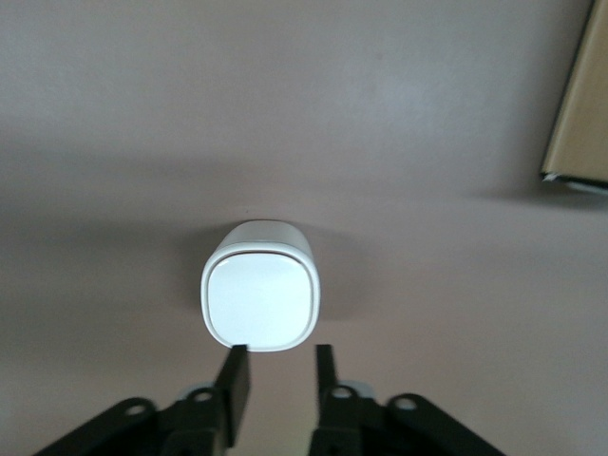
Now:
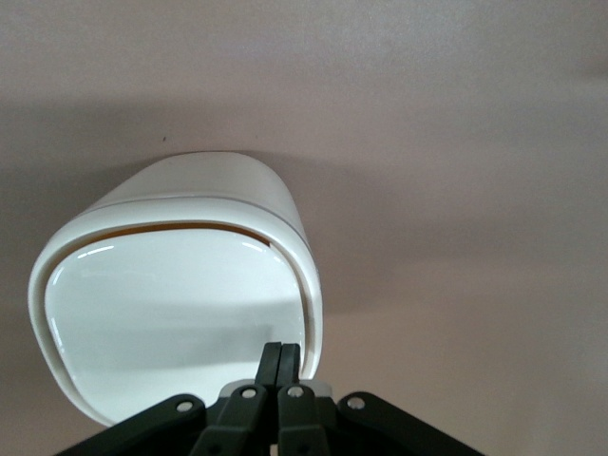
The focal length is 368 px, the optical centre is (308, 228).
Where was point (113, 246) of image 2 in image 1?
[241, 259]
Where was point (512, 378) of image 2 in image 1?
[447, 380]
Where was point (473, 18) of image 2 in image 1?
[407, 165]
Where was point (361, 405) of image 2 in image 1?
on the gripper
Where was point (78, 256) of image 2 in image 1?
[227, 262]
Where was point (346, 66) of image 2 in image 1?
[342, 184]
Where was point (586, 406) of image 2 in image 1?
[503, 409]
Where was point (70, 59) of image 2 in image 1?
[211, 174]
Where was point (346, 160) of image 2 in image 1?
[340, 230]
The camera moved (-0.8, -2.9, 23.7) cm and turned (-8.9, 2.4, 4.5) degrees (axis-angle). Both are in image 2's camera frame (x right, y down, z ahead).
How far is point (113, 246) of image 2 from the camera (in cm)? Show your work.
Match in image 1: (241, 259)
Lens distortion: small
Corrected for the turn = (241, 259) rotated by (8.9, -2.4, -4.5) degrees = (226, 208)
Parallax in x = 226 - 113 = 113 px
Pixels from centre = 226 - 308 = -82 px
Depth = (focal length * move right - pixels from centre * move ahead) / parallax = (368 * (-0.8) - (-82) * 23.7) / 113 = (-294.4 - (-1943.4)) / 113 = 1649 / 113 = 14.6 cm
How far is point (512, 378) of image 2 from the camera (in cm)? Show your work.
Match in image 1: (447, 380)
Lens distortion: small
Corrected for the turn = (447, 380) rotated by (8.9, -2.4, -4.5) degrees = (432, 305)
Parallax in x = 432 - 512 = -80 px
Pixels from centre = 432 - 308 = 124 px
Depth = (focal length * move right - pixels from centre * move ahead) / parallax = (368 * (-0.8) - 124 * 23.7) / (-80) = (-294.4 - 2938.8) / (-80) = -3233.2 / (-80) = 40.4 cm
